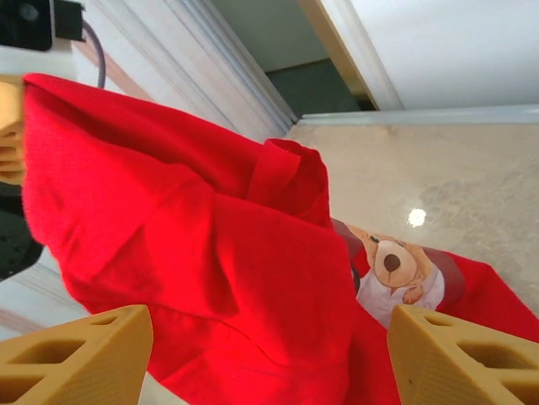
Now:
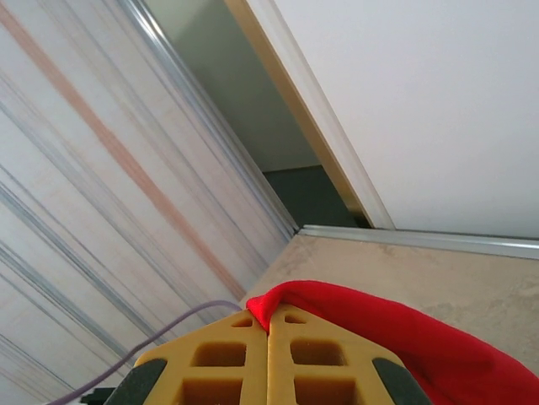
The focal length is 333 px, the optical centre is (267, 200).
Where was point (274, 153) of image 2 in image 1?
[276, 49]
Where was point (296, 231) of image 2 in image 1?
[294, 122]
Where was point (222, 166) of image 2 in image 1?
[205, 50]
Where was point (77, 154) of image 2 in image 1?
hidden
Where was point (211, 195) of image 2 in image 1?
[195, 85]
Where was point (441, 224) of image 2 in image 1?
[456, 98]
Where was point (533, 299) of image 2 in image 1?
out of view
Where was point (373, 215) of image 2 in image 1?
[378, 95]
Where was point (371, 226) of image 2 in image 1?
[376, 108]
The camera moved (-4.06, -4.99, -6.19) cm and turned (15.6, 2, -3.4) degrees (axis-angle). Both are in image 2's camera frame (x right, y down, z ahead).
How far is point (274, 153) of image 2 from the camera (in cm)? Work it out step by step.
In image 1: (276, 49)
Lens distortion: small
Corrected for the turn = (276, 49) rotated by (-15.6, -2, 3.4) degrees = (270, 149)
Disparity in x = 270 − 274 = -4 px, too small to triangulate
Depth by eye ≈ 363.8 cm
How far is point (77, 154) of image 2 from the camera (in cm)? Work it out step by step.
In image 1: hidden, so can't triangulate
Depth by eye ≈ 71.4 cm
